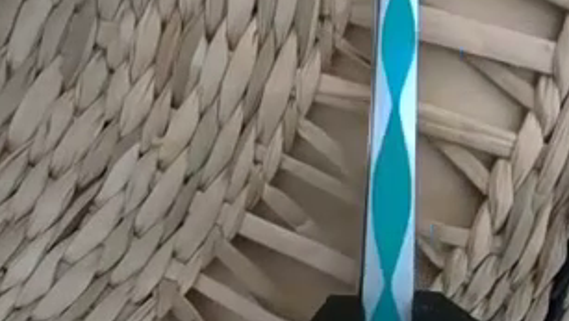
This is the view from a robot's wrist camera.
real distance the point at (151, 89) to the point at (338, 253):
4 cm
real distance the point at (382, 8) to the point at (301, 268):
5 cm
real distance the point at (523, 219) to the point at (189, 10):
7 cm
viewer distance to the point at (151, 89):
11 cm
